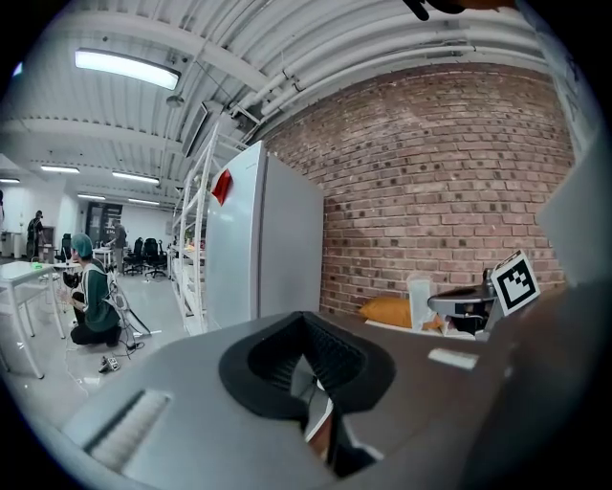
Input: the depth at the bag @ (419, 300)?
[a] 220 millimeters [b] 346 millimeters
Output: a
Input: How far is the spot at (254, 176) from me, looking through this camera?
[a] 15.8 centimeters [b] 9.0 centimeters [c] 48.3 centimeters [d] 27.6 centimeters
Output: c
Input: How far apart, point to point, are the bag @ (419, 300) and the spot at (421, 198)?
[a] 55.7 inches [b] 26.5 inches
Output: b
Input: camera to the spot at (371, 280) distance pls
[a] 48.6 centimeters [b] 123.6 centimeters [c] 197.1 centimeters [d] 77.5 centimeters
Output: d
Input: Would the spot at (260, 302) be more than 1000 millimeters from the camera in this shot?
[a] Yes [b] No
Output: b
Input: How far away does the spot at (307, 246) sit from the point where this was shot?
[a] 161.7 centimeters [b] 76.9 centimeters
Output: b
